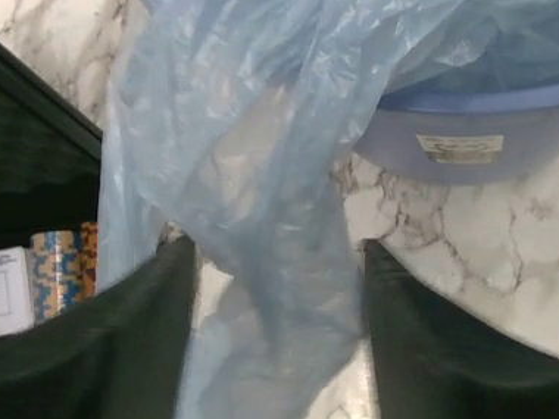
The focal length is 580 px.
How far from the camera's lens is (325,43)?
0.13 metres

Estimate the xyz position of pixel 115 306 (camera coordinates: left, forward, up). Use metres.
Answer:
(0.028, 0.101, -0.017)

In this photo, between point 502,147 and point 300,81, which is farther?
point 502,147

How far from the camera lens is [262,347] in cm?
15.1

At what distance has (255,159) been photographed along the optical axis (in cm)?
13.6

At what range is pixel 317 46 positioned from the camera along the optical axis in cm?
13.0

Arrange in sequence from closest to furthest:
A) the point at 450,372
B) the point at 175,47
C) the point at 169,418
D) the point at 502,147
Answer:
the point at 450,372 < the point at 169,418 < the point at 175,47 < the point at 502,147

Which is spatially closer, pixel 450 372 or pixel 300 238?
pixel 450 372

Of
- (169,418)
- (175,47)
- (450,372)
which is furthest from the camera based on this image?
(175,47)

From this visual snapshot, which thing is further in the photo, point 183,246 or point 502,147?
point 502,147

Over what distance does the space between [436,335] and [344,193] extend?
1.121 ft

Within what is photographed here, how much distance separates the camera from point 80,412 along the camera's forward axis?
7.5 centimetres

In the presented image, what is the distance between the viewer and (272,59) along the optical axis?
13.7 cm

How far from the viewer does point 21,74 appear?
31.9 cm

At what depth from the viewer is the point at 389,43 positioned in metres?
0.13

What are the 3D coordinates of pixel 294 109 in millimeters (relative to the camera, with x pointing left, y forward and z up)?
(-4, 130, 23)

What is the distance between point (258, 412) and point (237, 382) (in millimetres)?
13

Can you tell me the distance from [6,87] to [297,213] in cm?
23.4

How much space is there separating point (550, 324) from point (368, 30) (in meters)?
0.32

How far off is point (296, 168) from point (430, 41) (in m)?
0.04

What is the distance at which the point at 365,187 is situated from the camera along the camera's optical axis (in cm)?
42.0

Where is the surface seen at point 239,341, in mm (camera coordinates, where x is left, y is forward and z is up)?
(10, 150, -34)

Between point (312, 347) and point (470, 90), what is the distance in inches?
3.05
